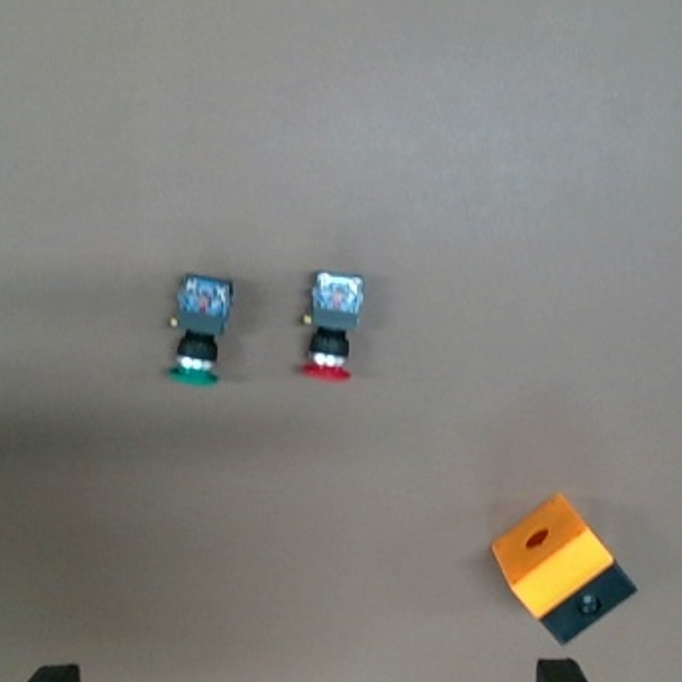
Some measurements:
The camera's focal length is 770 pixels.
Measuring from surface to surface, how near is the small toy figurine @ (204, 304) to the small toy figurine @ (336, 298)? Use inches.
2.2 inches.

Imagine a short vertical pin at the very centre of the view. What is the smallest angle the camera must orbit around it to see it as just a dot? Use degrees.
11 deg.

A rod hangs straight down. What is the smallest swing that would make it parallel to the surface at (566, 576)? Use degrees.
85 deg.

